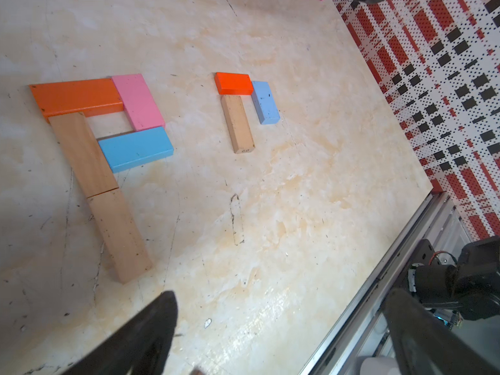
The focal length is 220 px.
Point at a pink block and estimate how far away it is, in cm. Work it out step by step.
Position in the image: (142, 110)
Opposite edges: (125, 75), (150, 128)
Span in pixels = √((150 − 125)² + (128 − 75)²) = 59 px
Real span ≈ 6.0 cm
Distance = focal length × real span / span in pixels = 220 × 6.0 / 59 = 22.4 cm
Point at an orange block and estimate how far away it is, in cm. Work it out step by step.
Position in the image: (93, 97)
Opposite edges: (75, 80), (77, 111)
Span in pixels = √((77 − 75)² + (111 − 80)²) = 31 px
Real span ≈ 3.0 cm
Distance = focal length × real span / span in pixels = 220 × 3.0 / 31 = 21.3 cm
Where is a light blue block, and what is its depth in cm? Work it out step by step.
Position in the image: (129, 150)
Opposite edges: (132, 132), (142, 164)
Span in pixels = √((142 − 132)² + (164 − 132)²) = 34 px
Real span ≈ 3.1 cm
Distance = focal length × real span / span in pixels = 220 × 3.1 / 34 = 20.1 cm
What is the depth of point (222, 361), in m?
0.209
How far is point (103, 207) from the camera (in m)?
0.187
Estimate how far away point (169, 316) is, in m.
0.091
